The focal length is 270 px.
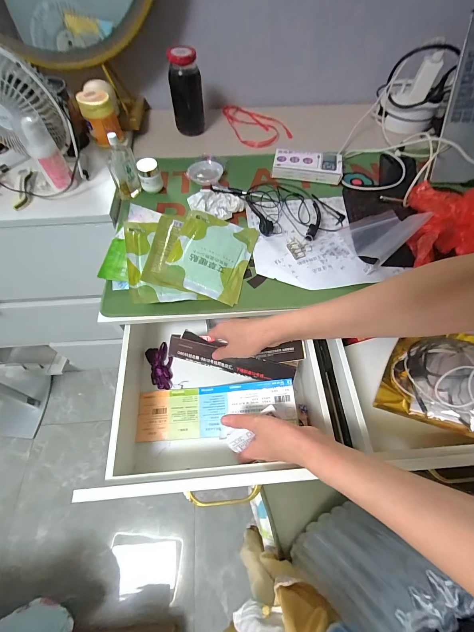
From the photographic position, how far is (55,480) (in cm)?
95.2

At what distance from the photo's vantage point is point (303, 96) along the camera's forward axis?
0.742 meters

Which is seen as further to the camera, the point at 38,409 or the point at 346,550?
the point at 38,409

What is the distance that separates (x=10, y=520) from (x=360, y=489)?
3.956 ft

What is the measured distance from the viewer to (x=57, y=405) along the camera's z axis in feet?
3.577

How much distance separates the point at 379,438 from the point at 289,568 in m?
0.278

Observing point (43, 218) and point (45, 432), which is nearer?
point (43, 218)

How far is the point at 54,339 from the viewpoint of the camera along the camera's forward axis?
0.880 meters

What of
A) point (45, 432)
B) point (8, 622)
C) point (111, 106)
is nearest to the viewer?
point (111, 106)

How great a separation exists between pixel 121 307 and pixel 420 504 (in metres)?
0.402

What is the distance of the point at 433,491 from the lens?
22.4 centimetres

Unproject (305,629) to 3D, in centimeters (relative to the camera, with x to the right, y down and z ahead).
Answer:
(8.1, 37.5, 32.7)

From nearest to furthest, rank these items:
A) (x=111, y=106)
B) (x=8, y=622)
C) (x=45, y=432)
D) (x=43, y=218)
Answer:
1. (x=43, y=218)
2. (x=111, y=106)
3. (x=8, y=622)
4. (x=45, y=432)

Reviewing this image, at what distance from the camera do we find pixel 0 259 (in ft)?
1.830

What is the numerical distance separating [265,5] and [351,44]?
290 millimetres

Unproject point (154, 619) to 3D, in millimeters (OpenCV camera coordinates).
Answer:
(-238, 870, 783)

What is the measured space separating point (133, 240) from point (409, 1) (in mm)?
897

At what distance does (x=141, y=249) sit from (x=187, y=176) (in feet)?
0.698

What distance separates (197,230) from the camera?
453mm

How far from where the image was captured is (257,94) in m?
0.727

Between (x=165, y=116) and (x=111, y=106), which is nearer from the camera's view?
(x=111, y=106)

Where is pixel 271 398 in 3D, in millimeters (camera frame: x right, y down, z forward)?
(53, 126, 415)

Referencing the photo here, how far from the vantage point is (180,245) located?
43.3cm
